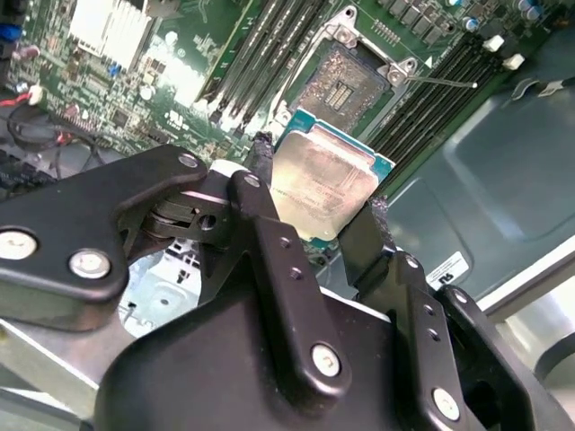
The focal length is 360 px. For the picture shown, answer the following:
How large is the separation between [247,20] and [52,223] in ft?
0.658

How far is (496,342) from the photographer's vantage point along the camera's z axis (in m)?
0.098

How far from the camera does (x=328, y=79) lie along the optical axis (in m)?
0.257

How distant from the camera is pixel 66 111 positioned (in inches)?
11.08

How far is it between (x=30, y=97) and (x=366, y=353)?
12.39 inches

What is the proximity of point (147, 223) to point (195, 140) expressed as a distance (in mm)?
206

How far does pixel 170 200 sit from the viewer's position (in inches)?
3.81

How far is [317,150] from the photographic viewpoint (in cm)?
13.5

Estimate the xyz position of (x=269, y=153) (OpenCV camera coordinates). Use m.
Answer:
(-0.006, -0.023, 0.137)

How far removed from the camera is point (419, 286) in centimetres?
10.9

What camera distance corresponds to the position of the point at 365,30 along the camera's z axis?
0.788 feet

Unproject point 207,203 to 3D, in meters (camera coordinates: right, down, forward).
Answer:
(-0.022, -0.003, 0.101)

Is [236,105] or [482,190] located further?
[236,105]

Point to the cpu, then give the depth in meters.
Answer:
(325,180), 0.141 meters

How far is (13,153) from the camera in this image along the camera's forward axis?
28.4 cm

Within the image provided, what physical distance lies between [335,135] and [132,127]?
21.1 cm

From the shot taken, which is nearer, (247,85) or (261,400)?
(261,400)
